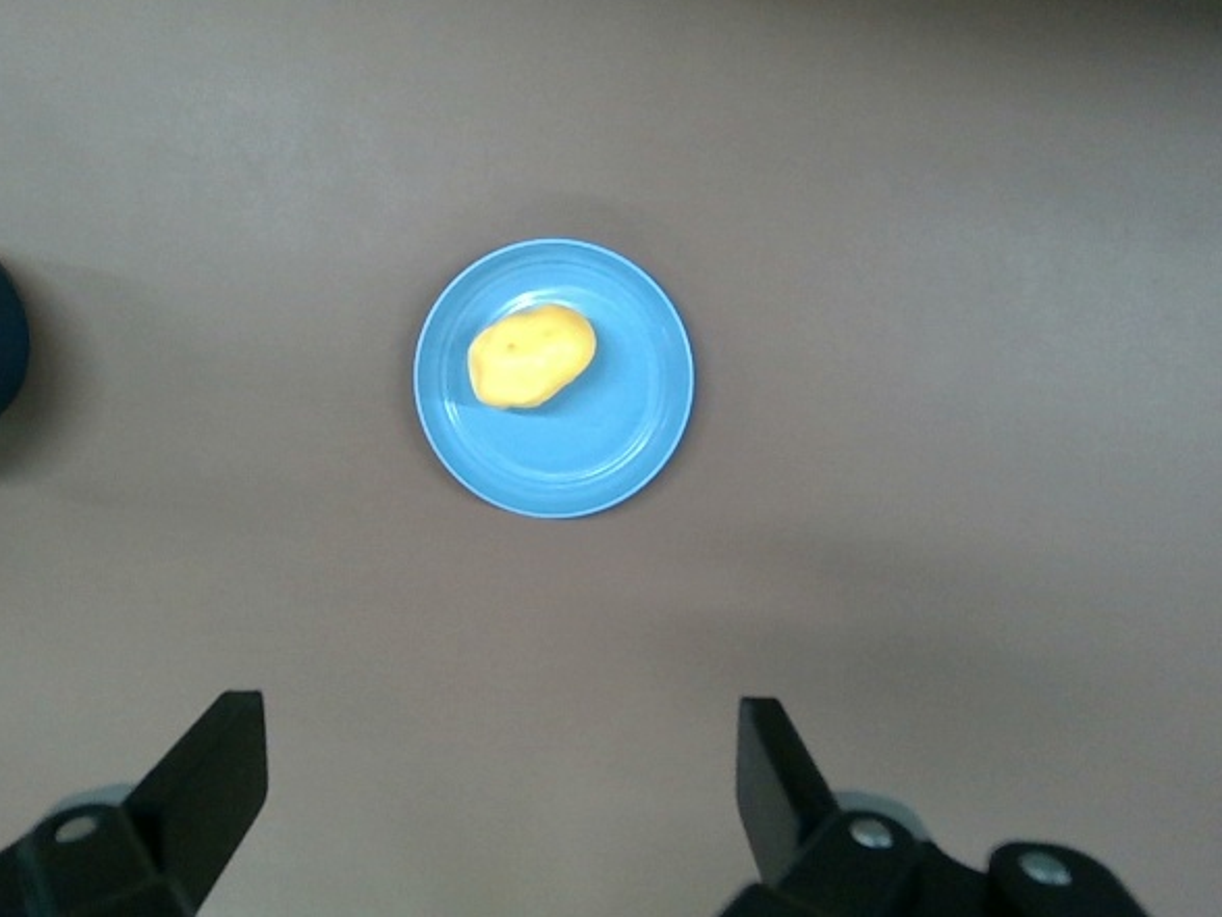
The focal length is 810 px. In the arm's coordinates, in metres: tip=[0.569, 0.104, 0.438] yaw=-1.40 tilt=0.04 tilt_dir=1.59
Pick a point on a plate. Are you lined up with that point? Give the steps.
Plate: at (568, 458)
Where the gripper would land: (566, 437)
Error right in the picture ≈ 0.000 m
Error up in the picture ≈ -0.015 m
Picture right, in the arm's axes = (cos(yaw), sin(yaw)) = (cos(-1.40), sin(-1.40)) = (0.170, -0.985)
Picture up, in the arm's axes = (-sin(yaw), cos(yaw)) = (0.985, 0.170)
Move = error right × picture right + error up × picture up = 0.000 × (0.170, -0.985) + (-0.015) × (0.985, 0.170) = (-0.015, -0.003) m
Goal = tip + move = (0.569, 0.104) + (-0.015, -0.003) = (0.554, 0.101) m
Length of the move = √((-0.015)² + (-0.003)²) = 0.015 m
Lined up (within 0.02 m)? 0.015 < 0.02, so yes
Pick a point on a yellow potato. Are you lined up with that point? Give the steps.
Yellow potato: at (530, 354)
Where the gripper would land: (566, 437)
Error right in the picture ≈ -0.023 m
Error up in the picture ≈ 0.063 m
Picture right, in the arm's axes = (cos(yaw), sin(yaw)) = (cos(-1.40), sin(-1.40)) = (0.170, -0.985)
Picture up, in the arm's axes = (-sin(yaw), cos(yaw)) = (0.985, 0.170)
Move = error right × picture right + error up × picture up = -0.023 × (0.170, -0.985) + 0.063 × (0.985, 0.170) = (0.058, 0.033) m
Goal = tip + move = (0.569, 0.104) + (0.058, 0.033) = (0.627, 0.137) m
Length of the move = √(0.058² + 0.033²) = 0.067 m
Lined up (within 0.02 m)? 0.067 ≥ 0.02, so no
